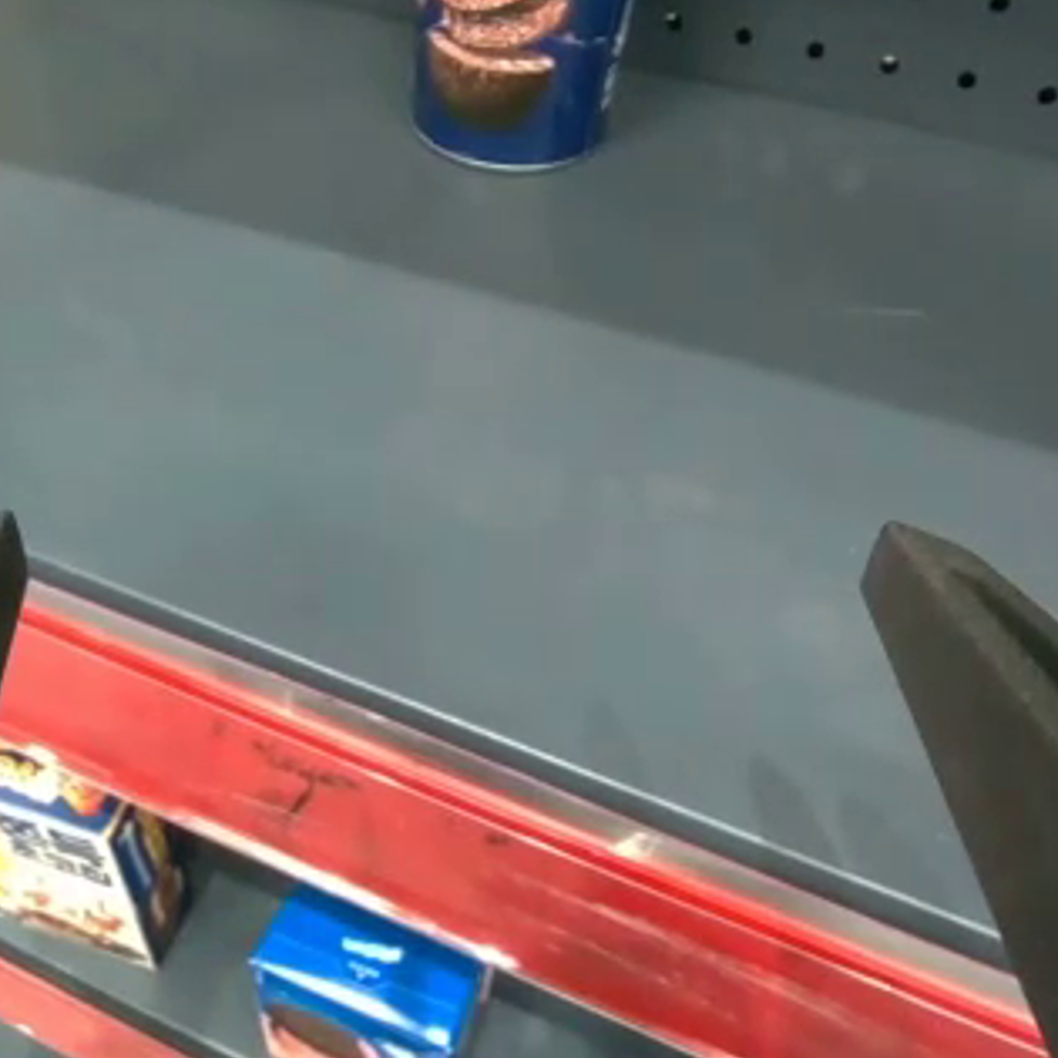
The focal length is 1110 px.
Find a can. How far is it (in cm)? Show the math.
Location: (518, 38)
Endpoints: (418, 77), (612, 77)
Span in the image = 612 - 418 = 194 px
Physical span ≈ 6.7 cm
Distance = focal length * physical span / span in the image = 1110 * 6.7 / 194 = 38.3 cm
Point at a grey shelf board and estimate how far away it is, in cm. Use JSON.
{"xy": [25, 246], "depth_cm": 36.5}
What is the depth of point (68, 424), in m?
0.31
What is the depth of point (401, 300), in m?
0.35
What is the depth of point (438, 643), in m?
0.27
